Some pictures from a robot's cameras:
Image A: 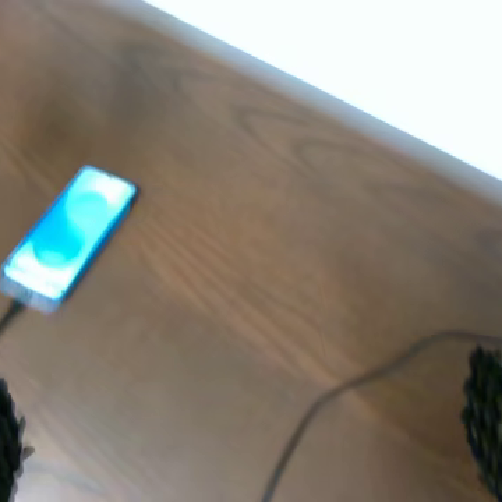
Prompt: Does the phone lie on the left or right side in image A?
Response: left

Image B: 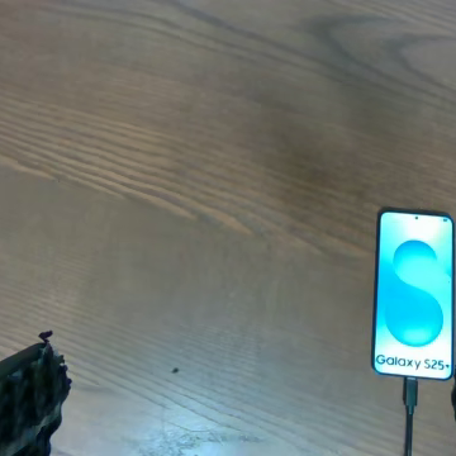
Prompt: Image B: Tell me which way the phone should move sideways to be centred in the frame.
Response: left

